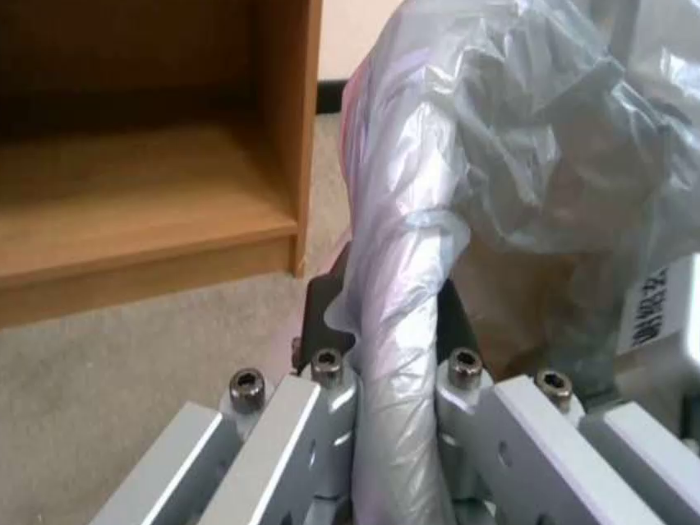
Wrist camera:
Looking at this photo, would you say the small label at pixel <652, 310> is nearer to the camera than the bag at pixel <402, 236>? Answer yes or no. No
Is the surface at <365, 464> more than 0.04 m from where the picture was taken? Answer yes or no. Yes
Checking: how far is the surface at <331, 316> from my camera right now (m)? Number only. 0.12
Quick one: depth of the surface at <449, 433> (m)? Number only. 0.09
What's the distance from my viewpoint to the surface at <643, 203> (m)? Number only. 0.14
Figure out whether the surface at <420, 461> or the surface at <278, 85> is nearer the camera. surface at <420, 461>
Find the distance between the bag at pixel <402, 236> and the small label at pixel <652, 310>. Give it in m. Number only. 0.09
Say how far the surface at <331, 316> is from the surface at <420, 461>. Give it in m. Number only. 0.04
